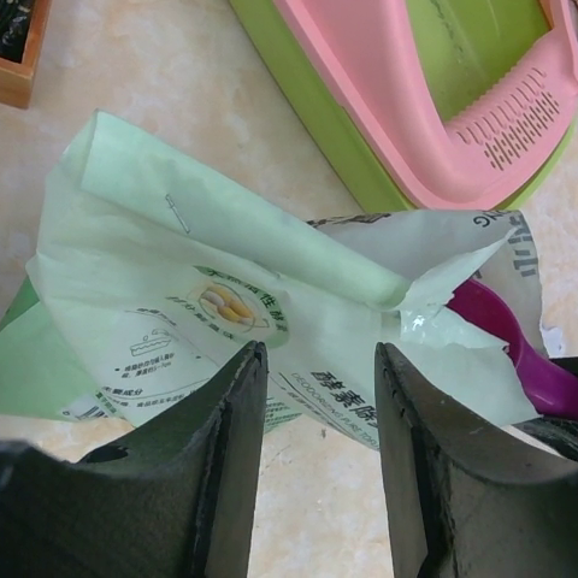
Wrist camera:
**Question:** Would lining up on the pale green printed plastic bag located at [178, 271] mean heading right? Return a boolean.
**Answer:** false

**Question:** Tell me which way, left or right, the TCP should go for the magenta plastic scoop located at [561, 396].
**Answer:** right

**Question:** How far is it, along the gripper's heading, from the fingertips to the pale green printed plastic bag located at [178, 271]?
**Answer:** 3.9cm from the fingertips.

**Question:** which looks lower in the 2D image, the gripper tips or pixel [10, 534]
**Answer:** Pixel [10, 534] is lower in the 2D image.

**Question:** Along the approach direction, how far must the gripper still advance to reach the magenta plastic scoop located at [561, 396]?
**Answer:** About 3.5cm, forward only.

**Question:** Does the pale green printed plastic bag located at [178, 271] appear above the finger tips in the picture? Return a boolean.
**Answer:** True.

